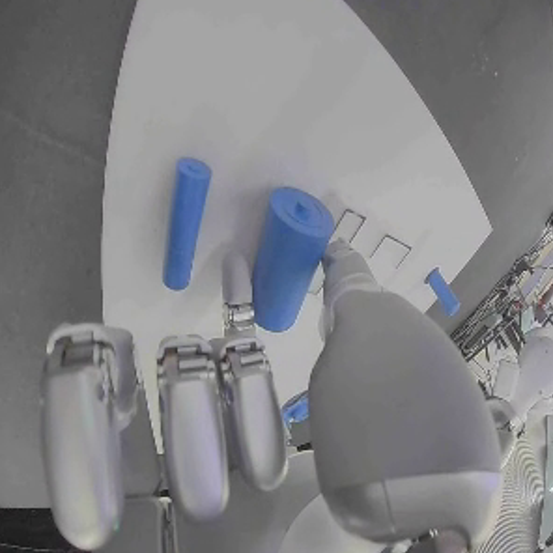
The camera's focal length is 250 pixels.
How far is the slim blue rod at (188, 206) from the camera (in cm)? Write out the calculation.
Actual size ~ 5.3 cm
Edges: (178, 291), (195, 159)
Size in pixels = sqrt((195 - 178)**2 + (291 - 159)**2) = 133 px
Distance from the camera = focal length * actual size / size in pixels = 250 * 5.3 / 133 = 10.0 cm
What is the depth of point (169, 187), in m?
0.097
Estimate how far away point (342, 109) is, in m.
0.108
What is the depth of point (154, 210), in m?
0.100
